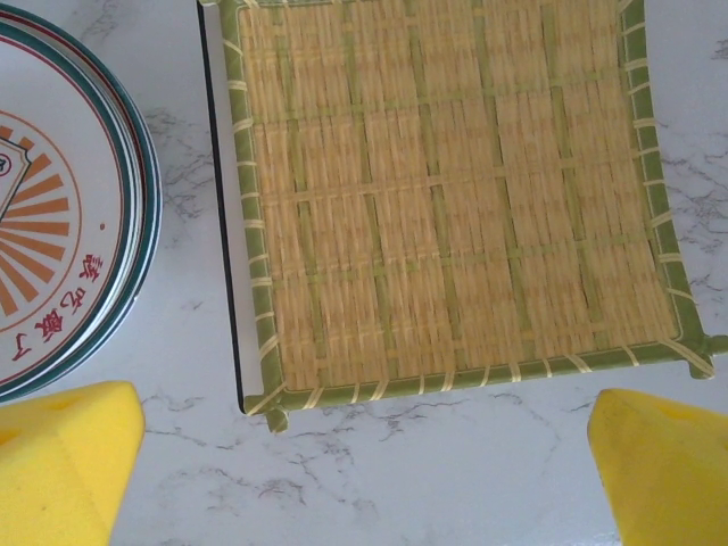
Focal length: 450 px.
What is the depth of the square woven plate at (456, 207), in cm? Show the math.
True size ≈ 21.1 cm
Opposite edges: (243, 216), (663, 185)
Size in the image = √((663 − 243)² + (216 − 185)²) = 421 px
Depth = focal length × true size ÷ size in the image = 450 × 21.1 ÷ 421 = 22.6 cm
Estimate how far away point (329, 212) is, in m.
0.227
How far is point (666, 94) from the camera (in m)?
0.250
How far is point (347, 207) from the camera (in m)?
0.227
